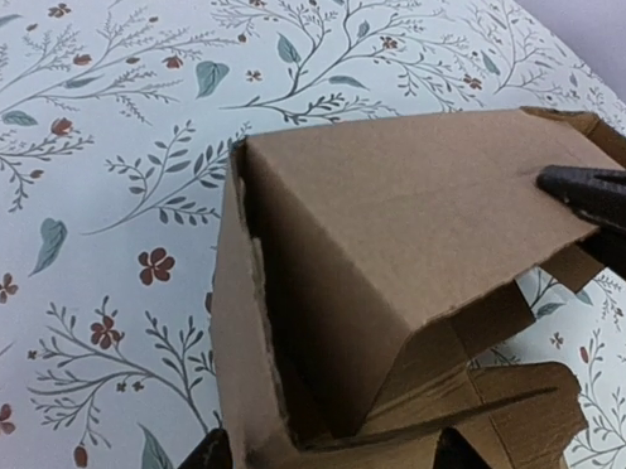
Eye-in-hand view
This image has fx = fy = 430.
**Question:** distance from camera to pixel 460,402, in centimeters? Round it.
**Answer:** It's roughly 18 cm from the lens.

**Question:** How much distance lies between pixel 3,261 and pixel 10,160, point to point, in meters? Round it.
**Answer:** Roughly 0.05 m in a straight line.

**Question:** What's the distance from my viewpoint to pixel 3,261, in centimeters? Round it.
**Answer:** Somewhere near 15 cm.

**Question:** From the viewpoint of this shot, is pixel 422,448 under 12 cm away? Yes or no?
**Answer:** No

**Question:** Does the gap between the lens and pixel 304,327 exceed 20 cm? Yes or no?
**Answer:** No

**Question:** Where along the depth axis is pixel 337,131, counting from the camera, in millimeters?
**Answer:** It's about 98 mm away.

